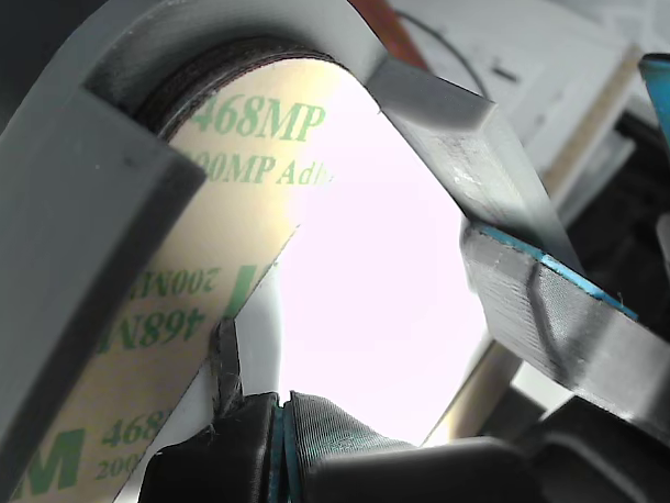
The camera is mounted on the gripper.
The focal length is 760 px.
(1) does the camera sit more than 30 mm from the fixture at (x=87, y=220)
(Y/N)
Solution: Y
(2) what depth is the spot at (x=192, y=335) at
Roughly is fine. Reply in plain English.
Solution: 107 mm from the camera.
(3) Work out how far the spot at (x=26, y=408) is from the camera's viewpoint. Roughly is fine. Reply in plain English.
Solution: Its depth is about 70 mm.
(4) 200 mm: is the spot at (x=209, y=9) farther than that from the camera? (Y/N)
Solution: N
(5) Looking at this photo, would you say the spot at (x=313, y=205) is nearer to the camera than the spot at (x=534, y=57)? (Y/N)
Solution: Y
